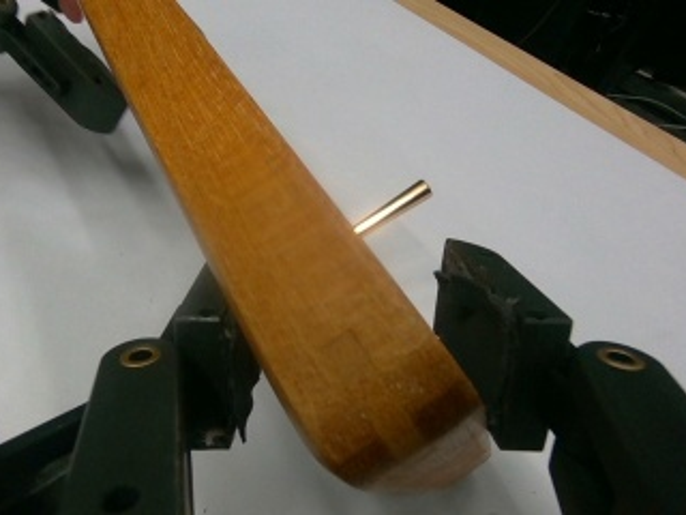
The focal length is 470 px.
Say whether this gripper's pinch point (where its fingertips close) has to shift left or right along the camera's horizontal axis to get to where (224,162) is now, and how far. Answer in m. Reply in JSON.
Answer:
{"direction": "left", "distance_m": 0.021}

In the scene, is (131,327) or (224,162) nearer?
(224,162)

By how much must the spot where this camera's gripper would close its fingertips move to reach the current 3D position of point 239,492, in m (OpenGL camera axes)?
(-0.031, -0.066, -0.029)

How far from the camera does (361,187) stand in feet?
0.811

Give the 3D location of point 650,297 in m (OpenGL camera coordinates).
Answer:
(0.143, -0.019, -0.229)

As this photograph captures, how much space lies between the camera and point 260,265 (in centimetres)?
7.5

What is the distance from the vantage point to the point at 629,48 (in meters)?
1.436

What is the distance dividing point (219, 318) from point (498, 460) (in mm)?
130

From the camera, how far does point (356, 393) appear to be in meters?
0.067

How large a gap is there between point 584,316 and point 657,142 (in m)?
0.230

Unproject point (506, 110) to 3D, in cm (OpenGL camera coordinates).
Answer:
(11.1, 10.0, -32.8)

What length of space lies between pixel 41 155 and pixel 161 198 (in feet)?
0.230

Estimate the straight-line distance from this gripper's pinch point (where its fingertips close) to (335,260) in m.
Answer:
0.039

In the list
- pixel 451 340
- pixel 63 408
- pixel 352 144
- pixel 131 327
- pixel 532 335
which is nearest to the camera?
pixel 532 335

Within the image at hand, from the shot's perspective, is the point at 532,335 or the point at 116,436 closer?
the point at 116,436

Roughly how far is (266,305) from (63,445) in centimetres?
3.5

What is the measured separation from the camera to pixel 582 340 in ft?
0.669

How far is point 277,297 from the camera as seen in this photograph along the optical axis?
0.239 ft

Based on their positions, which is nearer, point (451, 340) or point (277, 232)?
point (277, 232)

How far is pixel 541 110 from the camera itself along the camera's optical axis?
33.6cm

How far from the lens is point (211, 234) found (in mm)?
78

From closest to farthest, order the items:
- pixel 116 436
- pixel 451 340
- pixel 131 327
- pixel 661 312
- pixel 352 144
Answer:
pixel 116 436, pixel 451 340, pixel 131 327, pixel 661 312, pixel 352 144

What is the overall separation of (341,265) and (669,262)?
9.42 inches

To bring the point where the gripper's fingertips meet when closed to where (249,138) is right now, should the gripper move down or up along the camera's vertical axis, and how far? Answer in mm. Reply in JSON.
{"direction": "up", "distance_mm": 28}

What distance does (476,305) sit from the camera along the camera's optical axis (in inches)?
3.43

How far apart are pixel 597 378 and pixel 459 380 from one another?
0.70 inches

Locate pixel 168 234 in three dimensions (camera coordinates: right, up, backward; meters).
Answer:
(-0.079, 0.010, -0.204)
